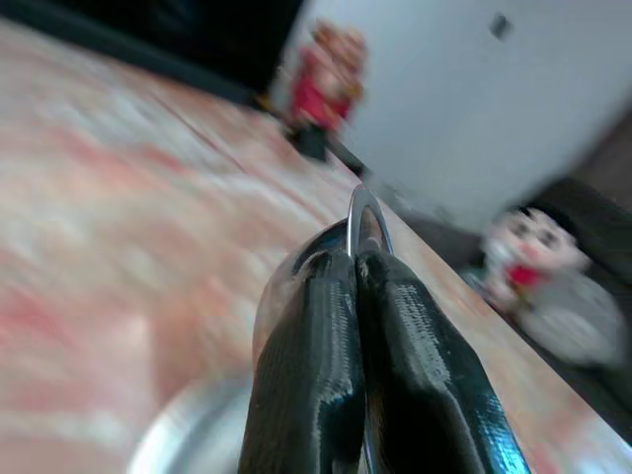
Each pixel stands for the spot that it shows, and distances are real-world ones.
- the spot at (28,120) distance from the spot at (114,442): 34.4 cm
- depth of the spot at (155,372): 22.3 cm
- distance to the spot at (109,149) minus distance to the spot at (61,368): 20.9 cm
